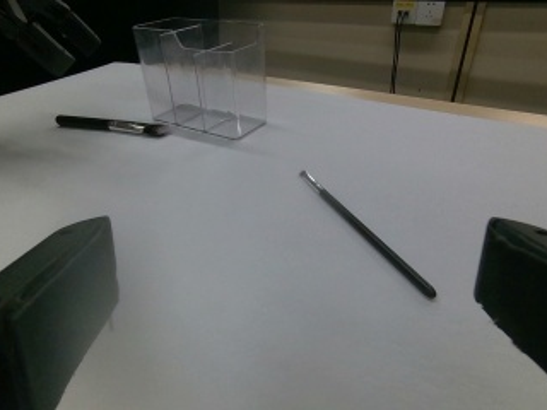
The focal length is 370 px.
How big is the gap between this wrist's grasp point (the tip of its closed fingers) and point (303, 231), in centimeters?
13.8

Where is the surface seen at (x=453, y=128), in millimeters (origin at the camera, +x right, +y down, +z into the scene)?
(180, -76, 375)

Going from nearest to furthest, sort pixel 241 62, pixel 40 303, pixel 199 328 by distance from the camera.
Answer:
pixel 40 303 → pixel 199 328 → pixel 241 62

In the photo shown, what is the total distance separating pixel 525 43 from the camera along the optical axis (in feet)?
4.068

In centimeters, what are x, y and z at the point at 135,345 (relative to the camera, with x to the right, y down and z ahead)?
(-6.8, 6.9, 18.0)

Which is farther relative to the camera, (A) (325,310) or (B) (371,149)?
(B) (371,149)

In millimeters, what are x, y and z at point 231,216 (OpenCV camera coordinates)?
(-30, 8, 265)

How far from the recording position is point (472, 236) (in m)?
0.238

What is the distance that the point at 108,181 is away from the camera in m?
0.313

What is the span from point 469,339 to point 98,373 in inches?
6.86

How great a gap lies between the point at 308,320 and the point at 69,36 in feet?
1.274

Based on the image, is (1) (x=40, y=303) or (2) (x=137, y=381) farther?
(2) (x=137, y=381)

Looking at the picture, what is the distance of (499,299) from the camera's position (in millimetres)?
84

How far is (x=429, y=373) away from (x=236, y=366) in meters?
0.086

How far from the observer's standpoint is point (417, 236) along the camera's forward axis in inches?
9.48

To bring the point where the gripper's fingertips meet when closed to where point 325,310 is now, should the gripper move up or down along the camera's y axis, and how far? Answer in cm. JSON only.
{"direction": "down", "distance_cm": 4.8}

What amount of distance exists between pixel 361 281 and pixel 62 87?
0.553 m

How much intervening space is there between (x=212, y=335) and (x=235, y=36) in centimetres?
30.1

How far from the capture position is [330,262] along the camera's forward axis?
22.4 cm

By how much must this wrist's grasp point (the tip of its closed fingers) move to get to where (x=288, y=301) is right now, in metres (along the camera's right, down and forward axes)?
(0.003, 0.046, 0.088)

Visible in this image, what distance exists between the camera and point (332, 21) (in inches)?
57.59

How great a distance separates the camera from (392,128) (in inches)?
14.98

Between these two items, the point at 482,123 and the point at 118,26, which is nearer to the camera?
the point at 482,123

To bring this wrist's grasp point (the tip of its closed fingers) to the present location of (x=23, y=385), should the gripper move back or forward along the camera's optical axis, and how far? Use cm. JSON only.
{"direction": "back", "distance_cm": 5.6}

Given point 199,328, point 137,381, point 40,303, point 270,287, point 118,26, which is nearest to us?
point 40,303

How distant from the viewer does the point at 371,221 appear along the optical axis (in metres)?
0.255

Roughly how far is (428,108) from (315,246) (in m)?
0.336
